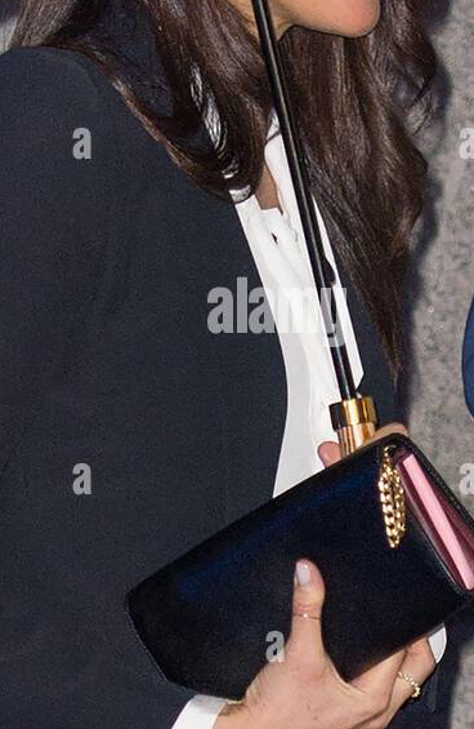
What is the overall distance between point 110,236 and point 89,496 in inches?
9.6

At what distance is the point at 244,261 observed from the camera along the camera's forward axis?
4832 mm

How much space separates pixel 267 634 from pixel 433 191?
13.5ft

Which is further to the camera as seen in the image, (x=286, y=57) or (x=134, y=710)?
(x=286, y=57)

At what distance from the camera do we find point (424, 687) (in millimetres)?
5123

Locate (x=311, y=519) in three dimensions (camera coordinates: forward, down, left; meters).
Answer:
(4.49, 0.14, -0.07)

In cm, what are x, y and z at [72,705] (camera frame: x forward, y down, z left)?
(447, 31, 15)

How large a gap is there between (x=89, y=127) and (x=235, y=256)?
28cm

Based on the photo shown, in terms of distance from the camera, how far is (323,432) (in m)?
5.01

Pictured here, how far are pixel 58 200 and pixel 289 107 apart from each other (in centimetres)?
53

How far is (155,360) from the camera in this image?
4.64 metres

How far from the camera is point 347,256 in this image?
548cm

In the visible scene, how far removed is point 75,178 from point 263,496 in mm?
452

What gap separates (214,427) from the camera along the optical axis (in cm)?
475

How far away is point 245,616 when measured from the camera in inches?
179

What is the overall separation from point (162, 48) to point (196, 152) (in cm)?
16

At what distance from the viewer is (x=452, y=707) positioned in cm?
879

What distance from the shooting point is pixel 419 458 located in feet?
14.8

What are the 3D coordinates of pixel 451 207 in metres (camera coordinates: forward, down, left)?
(8.75, -0.28, -0.38)

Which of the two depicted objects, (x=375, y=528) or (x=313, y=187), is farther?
(x=313, y=187)
